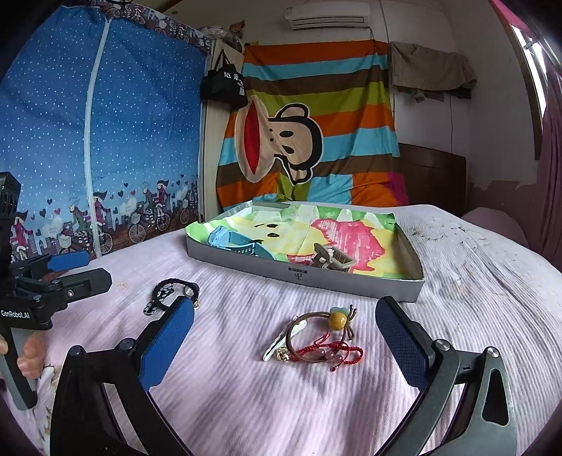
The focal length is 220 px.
Say which is nearer to the lens: point x=209, y=178 or point x=196, y=154. Reply in plain English.
Answer:
Between point x=196, y=154 and point x=209, y=178, the nearer to the camera turns out to be point x=196, y=154.
What is the Euclidean distance between point x=443, y=115 and point x=209, y=178? Reply in plain English.
Answer:
The real-world distance between point x=443, y=115 and point x=209, y=178 is approximately 1897mm.
Say how much deeper point x=323, y=228 sits than point x=208, y=350. Reply in plain English.
Answer:
Seen from the camera, point x=323, y=228 lies further off than point x=208, y=350 by about 272mm.
Checking: how far is point x=227, y=139 from my camera right now? Reply in plain English.
Answer:
In camera coordinates, point x=227, y=139 has a depth of 1419mm.
More than 200mm between the camera and point x=391, y=330?
Answer:
no
